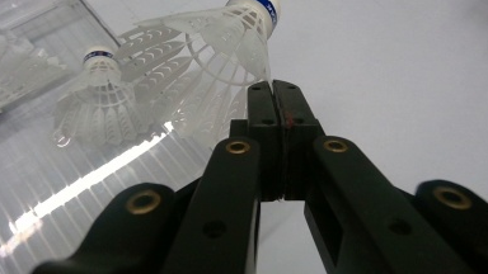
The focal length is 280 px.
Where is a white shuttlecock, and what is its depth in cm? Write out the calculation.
Position in the image: (101, 116)
Opposite edges: (101, 47), (104, 143)
Apparent span = √((104 − 101)² + (143 − 47)²) = 96 px
True span ≈ 7.9 cm
Distance from the camera = focal length × true span ÷ apparent span = 280 × 7.9 ÷ 96 = 23.0 cm
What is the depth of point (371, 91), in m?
0.263
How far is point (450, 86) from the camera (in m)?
0.273
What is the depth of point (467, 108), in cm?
26.7
